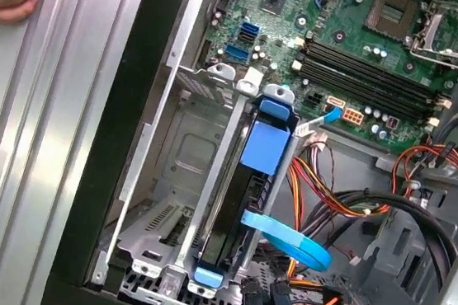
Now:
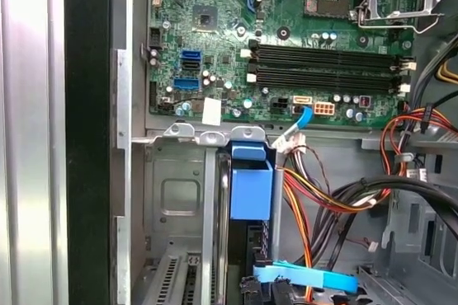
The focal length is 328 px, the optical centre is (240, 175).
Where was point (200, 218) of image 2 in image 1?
[207, 178]
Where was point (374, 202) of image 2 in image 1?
[369, 212]
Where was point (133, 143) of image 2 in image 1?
[179, 69]
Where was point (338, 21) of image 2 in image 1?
[393, 42]
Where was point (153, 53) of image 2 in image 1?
[218, 15]
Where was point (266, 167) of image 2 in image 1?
[285, 130]
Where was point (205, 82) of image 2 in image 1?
[254, 56]
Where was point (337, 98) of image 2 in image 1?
[368, 110]
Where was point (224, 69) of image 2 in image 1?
[274, 51]
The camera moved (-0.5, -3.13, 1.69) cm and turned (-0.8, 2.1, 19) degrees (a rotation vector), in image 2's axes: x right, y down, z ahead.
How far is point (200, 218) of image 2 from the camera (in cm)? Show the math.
Same point in image 1: (207, 178)
Lens distortion: small
With the camera's turn undone = (207, 178) rotated by (0.8, -2.1, -19) degrees = (197, 186)
Parallax in y = 186 - 218 = -32 px
Pixels from centre = 186 - 175 = 11 px
Depth = (focal length * move down - pixels from centre * move ahead) / parallax = (328 * (-3.13) - 11 * 1.69) / (-32) = (-1026.64 - 18.59) / (-32) = -1045.23 / (-32) = 32.7 cm
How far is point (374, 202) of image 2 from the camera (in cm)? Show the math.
Same point in image 1: (369, 212)
Lens distortion: small
With the camera's turn undone = (369, 212) rotated by (0.8, -2.1, -19) degrees = (360, 166)
Parallax in y = 166 - 202 = -36 px
Pixels from centre = 166 - 175 = -9 px
Depth = (focal length * move down - pixels from centre * move ahead) / parallax = (328 * (-3.13) - (-9) * 1.69) / (-36) = (-1026.64 - (-15.21)) / (-36) = -1011.43 / (-36) = 28.1 cm
